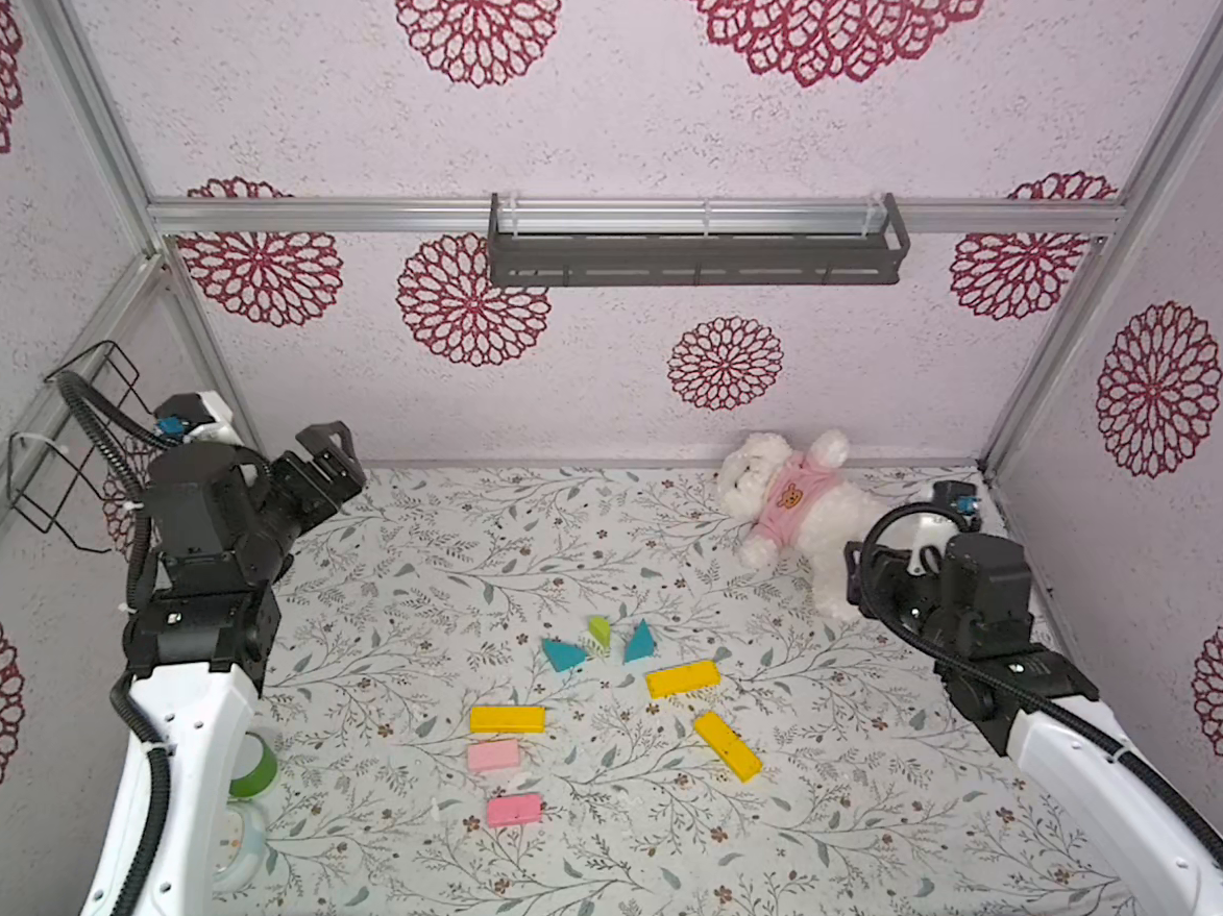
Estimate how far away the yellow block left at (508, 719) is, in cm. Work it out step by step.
True size ~ 10.1 cm
Edge pixels: (467, 719), (549, 719)
Size in pixels = 549 - 467 = 82 px
Focal length ~ 780 px
Depth = focal length * true size / size in pixels = 780 * 10.1 / 82 = 96.1 cm
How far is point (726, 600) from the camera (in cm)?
107.9
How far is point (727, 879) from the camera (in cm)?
84.6
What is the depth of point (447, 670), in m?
1.005
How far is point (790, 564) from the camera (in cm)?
111.8
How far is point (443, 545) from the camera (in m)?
1.136
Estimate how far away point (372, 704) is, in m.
0.973
